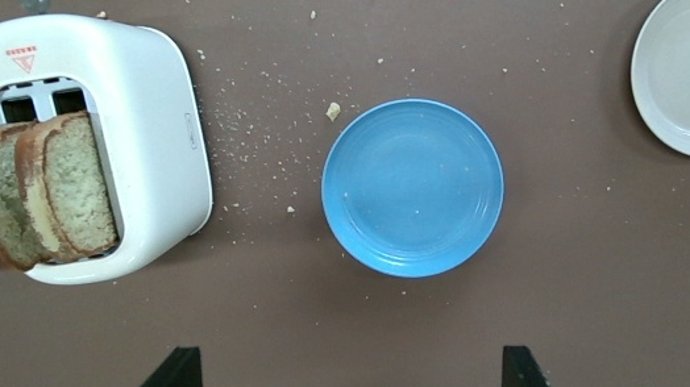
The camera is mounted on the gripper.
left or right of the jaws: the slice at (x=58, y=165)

Left.

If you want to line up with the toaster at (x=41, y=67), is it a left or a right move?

Left.

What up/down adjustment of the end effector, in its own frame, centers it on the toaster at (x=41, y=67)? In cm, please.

11.8 centimeters up.

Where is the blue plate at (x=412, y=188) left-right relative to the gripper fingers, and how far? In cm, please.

3.9 centimeters right.

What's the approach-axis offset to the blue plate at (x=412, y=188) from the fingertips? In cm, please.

Approximately 41.2 centimeters.

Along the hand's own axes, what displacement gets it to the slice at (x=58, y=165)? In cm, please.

22.4 centimeters left / 4.5 centimeters up / 20.1 centimeters forward.

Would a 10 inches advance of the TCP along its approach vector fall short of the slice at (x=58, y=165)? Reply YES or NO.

NO.

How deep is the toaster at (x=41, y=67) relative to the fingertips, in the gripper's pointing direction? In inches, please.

Approximately 9.6 inches.

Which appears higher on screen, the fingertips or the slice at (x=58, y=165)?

The slice at (x=58, y=165).

